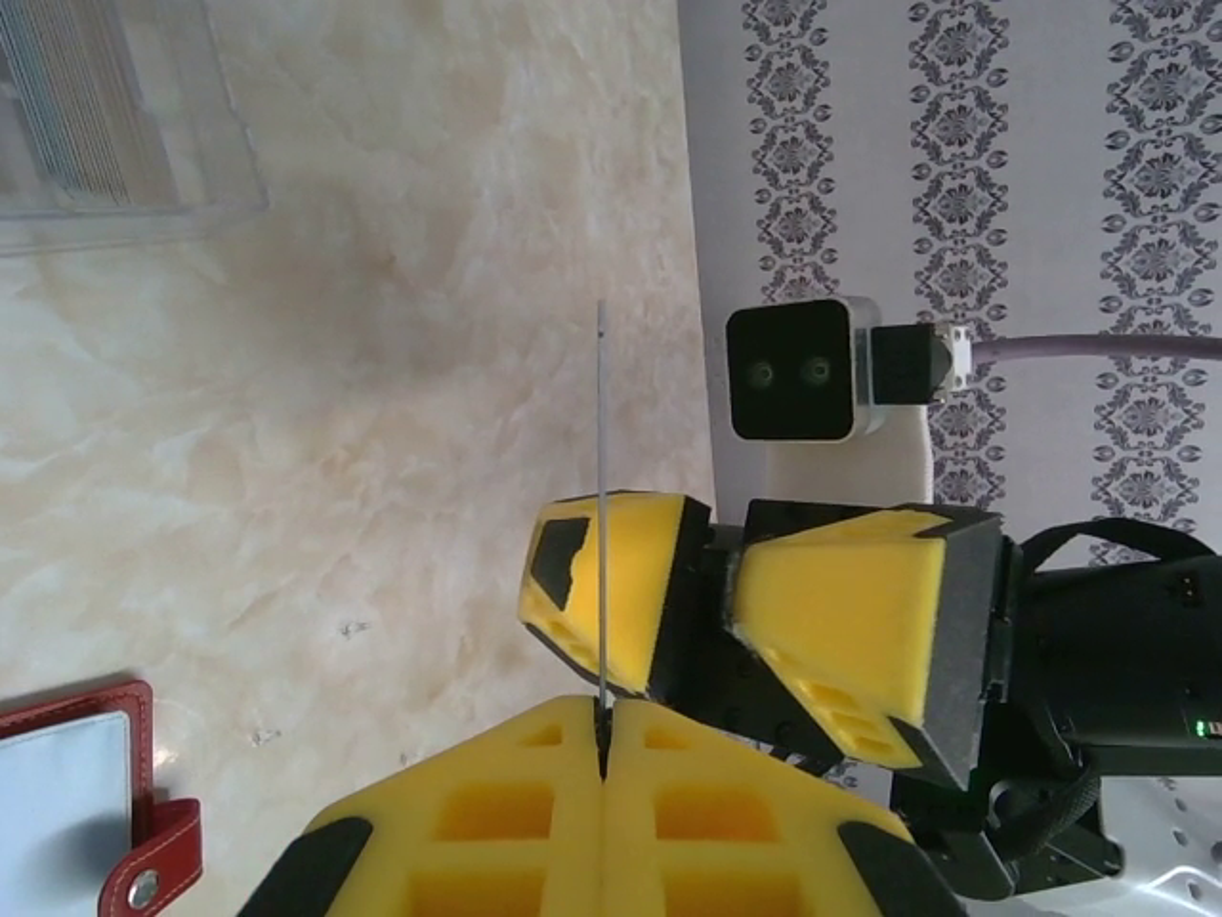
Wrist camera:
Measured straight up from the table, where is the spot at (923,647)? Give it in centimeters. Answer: 22cm
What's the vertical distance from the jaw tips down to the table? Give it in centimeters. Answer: 19cm
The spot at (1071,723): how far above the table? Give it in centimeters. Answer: 25cm
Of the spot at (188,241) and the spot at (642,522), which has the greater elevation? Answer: the spot at (642,522)
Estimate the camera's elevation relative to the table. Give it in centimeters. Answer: 23cm
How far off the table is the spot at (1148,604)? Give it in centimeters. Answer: 27cm
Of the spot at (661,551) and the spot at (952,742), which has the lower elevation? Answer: the spot at (661,551)
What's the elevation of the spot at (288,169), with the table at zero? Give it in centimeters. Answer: 0cm
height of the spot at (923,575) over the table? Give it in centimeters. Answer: 22cm
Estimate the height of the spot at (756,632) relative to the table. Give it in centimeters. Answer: 19cm
